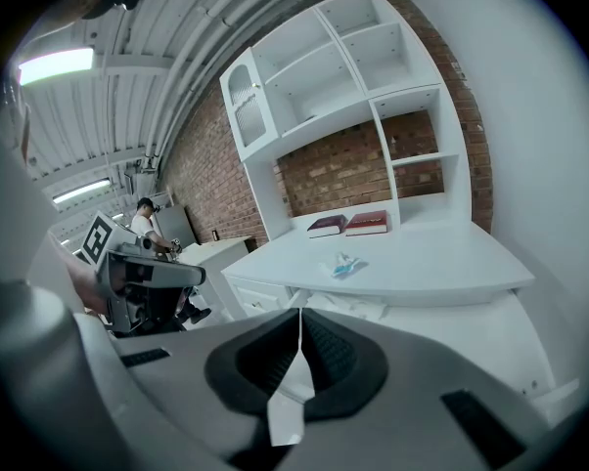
The distance between the lens and the surface at (252, 260) is 0.69 m.
Measured point to point, the surface at (253, 207) and the surface at (188, 173) are 1.43 m apart.
From the viewpoint of this photo, the surface at (185, 227) is 2.18 m away.
Of the surface at (286, 216) and the surface at (253, 207), the more distant from the viewpoint is the surface at (253, 207).
Seen from the camera, the surface at (211, 181) lies at a depth of 1.56 m.
The z-distance from the camera to the surface at (188, 173) is 1.82 m.
From where the picture was taken, the surface at (249, 312) is about 0.67 m away.
